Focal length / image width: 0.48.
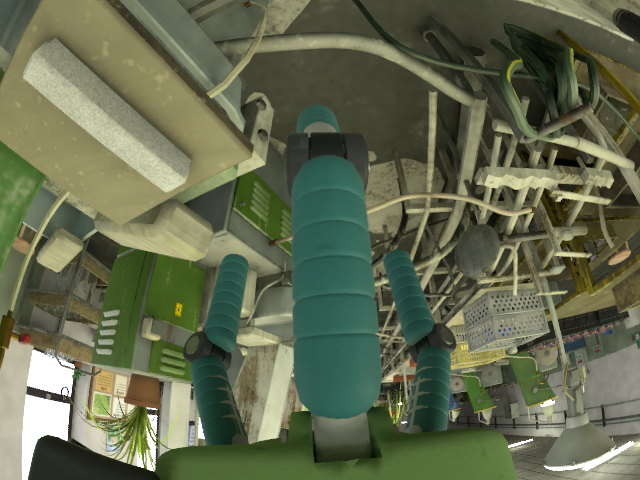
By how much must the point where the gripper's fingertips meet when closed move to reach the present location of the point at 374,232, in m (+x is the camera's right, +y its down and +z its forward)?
(0.440, -0.057, 2.337)

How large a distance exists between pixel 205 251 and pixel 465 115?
4.632 feet

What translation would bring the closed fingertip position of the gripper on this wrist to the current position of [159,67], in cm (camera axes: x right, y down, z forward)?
(-9.9, -10.5, 2.4)

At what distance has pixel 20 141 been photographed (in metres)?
0.179

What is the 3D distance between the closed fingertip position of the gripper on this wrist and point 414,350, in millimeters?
64

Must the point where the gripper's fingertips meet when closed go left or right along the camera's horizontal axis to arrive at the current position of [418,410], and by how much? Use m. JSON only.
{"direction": "right", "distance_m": 0.033}

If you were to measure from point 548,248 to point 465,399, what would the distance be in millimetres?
13975

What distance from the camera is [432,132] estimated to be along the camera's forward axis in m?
1.022

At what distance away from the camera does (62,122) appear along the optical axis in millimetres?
175

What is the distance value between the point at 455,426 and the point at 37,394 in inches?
676.38

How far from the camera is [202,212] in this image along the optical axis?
125.4 centimetres

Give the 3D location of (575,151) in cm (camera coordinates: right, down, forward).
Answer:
(139.2, -48.2, 123.4)

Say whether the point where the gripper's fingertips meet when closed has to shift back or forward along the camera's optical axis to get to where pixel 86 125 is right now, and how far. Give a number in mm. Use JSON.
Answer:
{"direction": "forward", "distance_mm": 24}

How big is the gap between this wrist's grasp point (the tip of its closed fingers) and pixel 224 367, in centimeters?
6.7

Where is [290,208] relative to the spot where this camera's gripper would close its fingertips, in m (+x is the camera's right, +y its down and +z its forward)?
(-0.155, -0.164, 1.499)

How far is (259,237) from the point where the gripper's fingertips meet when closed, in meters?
1.223

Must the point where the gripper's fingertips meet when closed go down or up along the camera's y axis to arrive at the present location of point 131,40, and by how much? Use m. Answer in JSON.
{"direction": "up", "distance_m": 0.117}

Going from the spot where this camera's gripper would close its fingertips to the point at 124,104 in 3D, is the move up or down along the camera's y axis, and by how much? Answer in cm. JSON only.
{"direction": "up", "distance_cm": 8.9}

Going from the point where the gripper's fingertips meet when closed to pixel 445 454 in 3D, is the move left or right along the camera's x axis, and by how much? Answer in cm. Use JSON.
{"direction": "right", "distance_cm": 1.9}

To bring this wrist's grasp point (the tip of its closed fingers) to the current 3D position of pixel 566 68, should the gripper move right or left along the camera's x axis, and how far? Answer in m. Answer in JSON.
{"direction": "right", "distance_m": 0.482}
